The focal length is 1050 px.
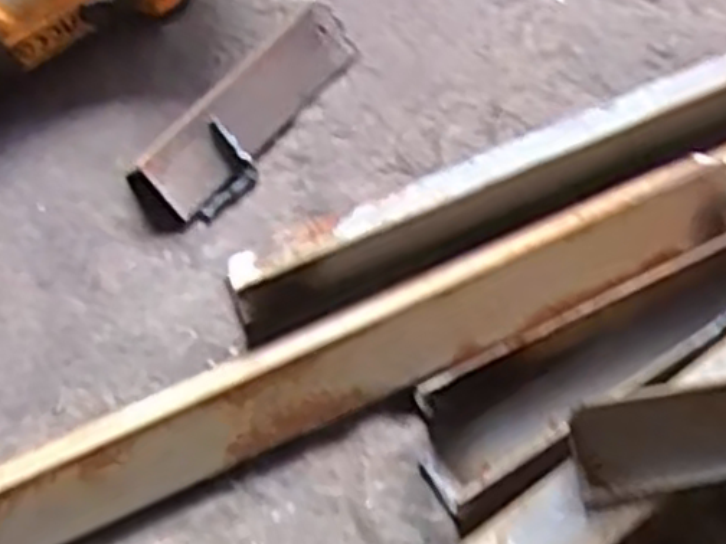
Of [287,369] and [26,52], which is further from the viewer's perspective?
[26,52]

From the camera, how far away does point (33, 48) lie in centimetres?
61.4

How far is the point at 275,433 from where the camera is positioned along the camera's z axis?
49.8 centimetres

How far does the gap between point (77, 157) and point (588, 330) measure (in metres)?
0.31

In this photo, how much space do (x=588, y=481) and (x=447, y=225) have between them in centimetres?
15.1

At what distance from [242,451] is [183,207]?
0.480ft

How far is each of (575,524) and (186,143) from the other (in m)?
0.29

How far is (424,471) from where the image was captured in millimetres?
494

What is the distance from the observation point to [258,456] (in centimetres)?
50.6

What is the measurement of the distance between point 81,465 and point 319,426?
11.1cm

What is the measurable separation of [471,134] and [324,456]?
200 millimetres

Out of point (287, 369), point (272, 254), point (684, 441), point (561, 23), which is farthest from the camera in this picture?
point (561, 23)

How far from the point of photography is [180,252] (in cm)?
57.5

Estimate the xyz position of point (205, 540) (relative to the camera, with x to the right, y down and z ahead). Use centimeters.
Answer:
(-7.4, 12.7, 49.7)

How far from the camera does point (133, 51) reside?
2.095 feet

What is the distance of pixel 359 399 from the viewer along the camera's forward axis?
50.5 centimetres

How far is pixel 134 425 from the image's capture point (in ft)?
1.64

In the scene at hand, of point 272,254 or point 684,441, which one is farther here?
point 272,254

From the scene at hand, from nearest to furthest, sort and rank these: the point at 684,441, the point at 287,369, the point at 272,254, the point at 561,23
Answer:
the point at 684,441 → the point at 287,369 → the point at 272,254 → the point at 561,23

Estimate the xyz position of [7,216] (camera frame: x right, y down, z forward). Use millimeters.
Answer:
(-197, -30, 601)

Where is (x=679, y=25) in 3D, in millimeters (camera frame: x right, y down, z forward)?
(186, -145, 609)

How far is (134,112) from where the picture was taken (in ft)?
2.04

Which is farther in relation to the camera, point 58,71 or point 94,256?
point 58,71
